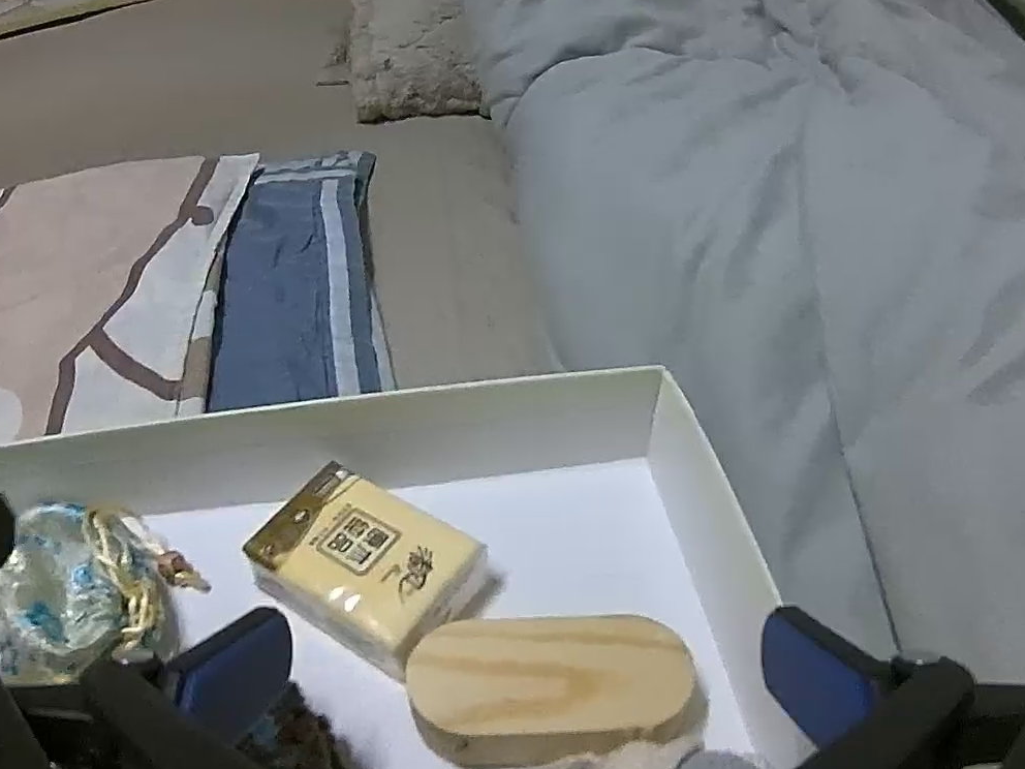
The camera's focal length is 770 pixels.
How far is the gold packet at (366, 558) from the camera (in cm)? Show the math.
True size ≈ 5.3 cm
Edge pixels: (321, 627), (405, 502)
Size in the image = sqrt((405 - 321)^2 + (627 - 502)^2) = 151 px
Distance = focal length * true size / size in the image = 770 * 5.3 / 151 = 27.0 cm
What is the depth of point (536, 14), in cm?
46.9
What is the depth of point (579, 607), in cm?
27.4
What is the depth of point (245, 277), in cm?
40.3
